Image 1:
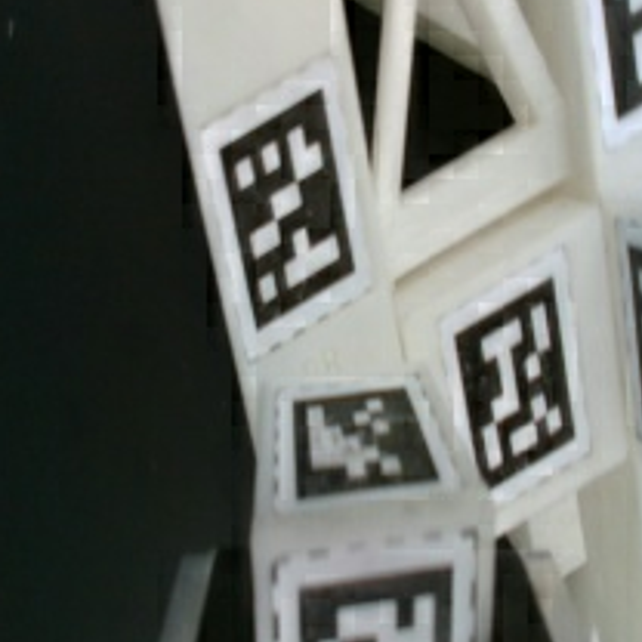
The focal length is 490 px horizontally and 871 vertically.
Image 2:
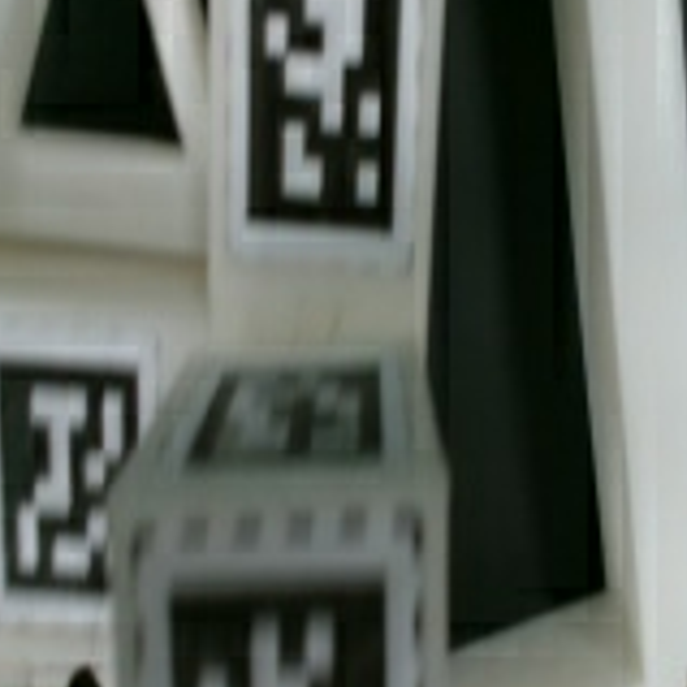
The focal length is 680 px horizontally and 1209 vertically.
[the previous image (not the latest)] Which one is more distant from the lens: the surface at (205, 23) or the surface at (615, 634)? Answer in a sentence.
The surface at (615, 634) is the farther one.
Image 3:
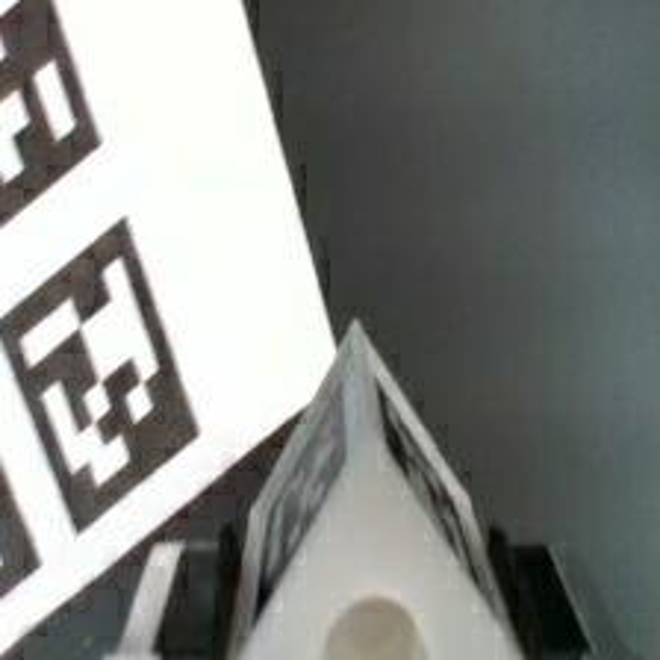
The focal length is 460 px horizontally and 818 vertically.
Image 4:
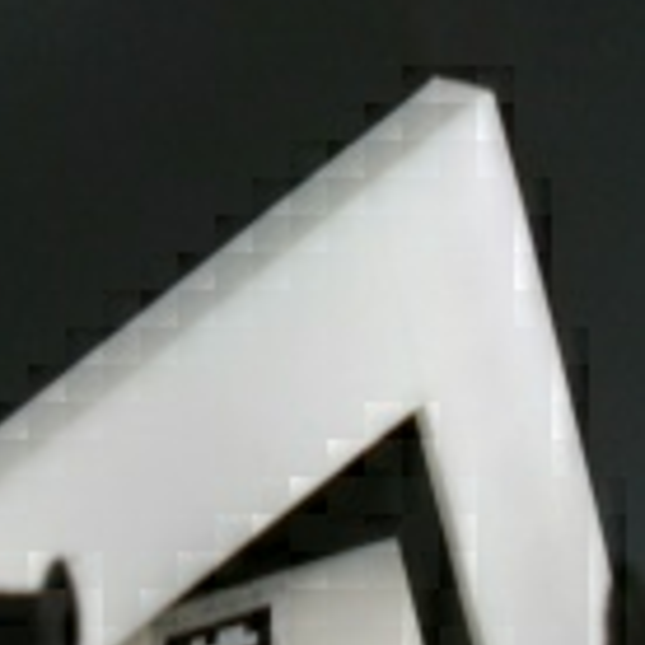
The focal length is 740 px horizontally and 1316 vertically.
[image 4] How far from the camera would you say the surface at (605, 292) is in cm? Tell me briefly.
13.9 centimetres.
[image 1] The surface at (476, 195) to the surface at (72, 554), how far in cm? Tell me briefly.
Approximately 17.7 centimetres.
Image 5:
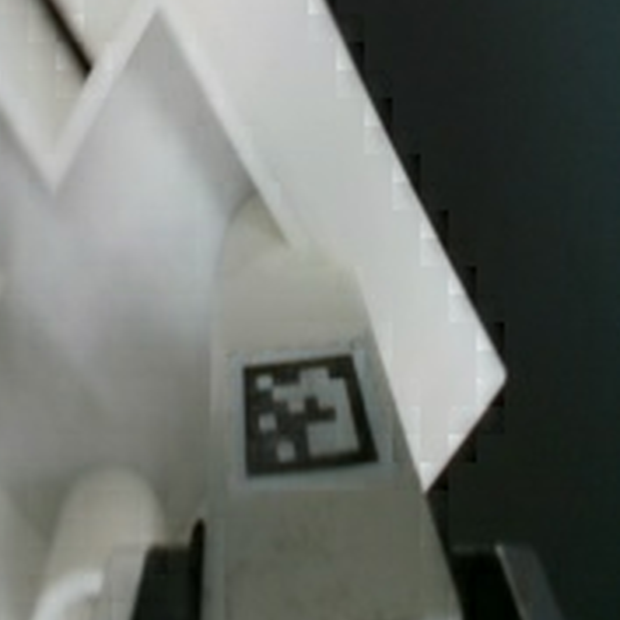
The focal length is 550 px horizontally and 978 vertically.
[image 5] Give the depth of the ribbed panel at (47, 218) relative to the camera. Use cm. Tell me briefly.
Roughly 14.2 centimetres from the viewpoint.
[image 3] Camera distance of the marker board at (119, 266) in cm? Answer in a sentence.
That's 15.4 centimetres.
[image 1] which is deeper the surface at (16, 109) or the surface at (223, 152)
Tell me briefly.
the surface at (16, 109)
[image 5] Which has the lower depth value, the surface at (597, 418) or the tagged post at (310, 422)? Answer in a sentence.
It's the tagged post at (310, 422).
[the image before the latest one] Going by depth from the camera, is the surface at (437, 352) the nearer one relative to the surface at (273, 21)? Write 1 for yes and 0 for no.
1
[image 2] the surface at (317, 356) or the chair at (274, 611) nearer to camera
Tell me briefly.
The chair at (274, 611), it seems.
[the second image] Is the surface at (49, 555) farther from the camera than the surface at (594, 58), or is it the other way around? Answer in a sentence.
The more distant is the surface at (594, 58).
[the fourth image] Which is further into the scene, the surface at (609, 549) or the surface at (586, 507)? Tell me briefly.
Farther: the surface at (609, 549)
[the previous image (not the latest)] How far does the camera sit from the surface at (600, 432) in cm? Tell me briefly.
About 14.3 centimetres from the camera.
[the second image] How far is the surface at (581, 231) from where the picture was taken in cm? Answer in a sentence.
The depth is 18.4 centimetres.
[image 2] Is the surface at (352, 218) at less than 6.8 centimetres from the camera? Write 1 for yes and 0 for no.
0
